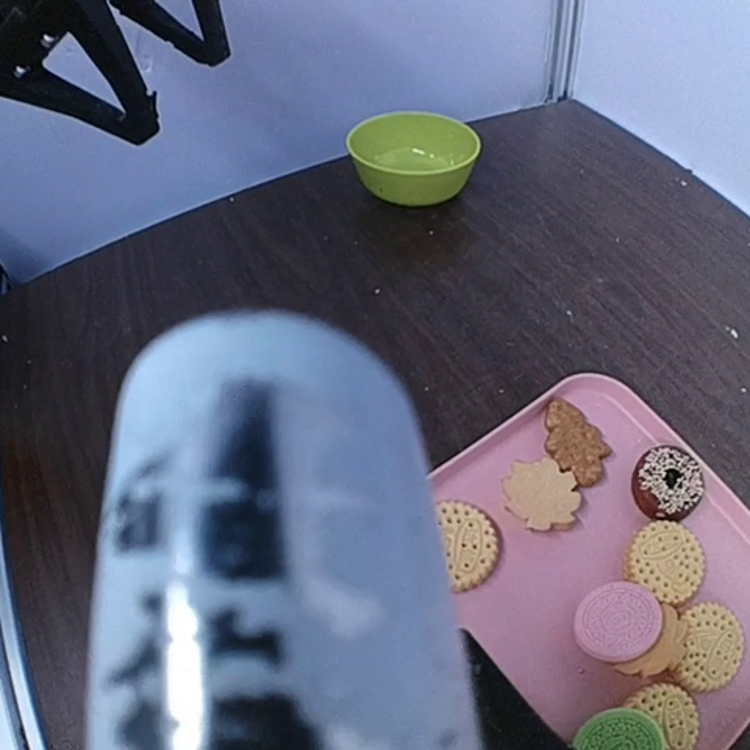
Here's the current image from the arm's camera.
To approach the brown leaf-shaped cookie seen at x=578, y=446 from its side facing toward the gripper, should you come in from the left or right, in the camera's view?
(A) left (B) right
(A) left
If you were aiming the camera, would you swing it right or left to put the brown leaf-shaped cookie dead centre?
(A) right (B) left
(A) right
